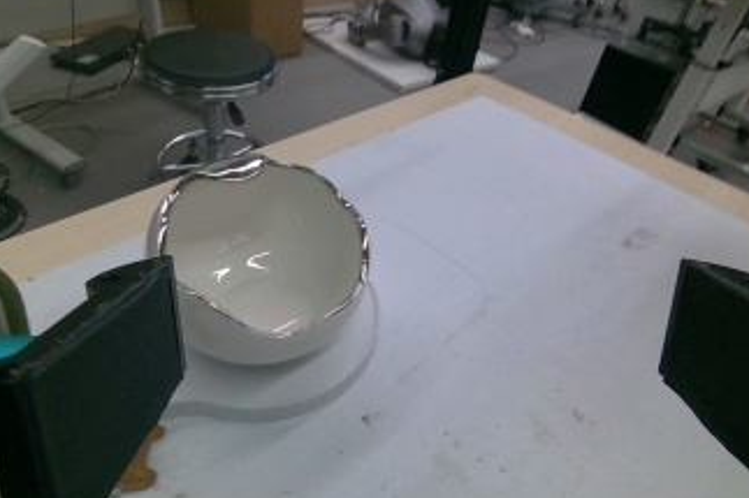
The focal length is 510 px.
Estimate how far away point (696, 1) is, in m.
3.741
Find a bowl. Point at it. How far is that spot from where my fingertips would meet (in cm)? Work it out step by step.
Where the fingertips would meet: pixel (414, 283), depth ≈ 11.4 cm
Bowl: pixel (263, 260), depth ≈ 35.6 cm
Ahead = object depth - fingertip depth = 35.6 - 11.4 = 24.2 cm
Right of the fingertips ≈ -8.6 cm
Down from the fingertips ≈ 0.0 cm
Total distance = √(ahead² + right² + down²) = √(24.2² + (-8.6)² + 0.0²) = 25.7 cm
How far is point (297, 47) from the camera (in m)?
2.406
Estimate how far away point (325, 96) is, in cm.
212.9
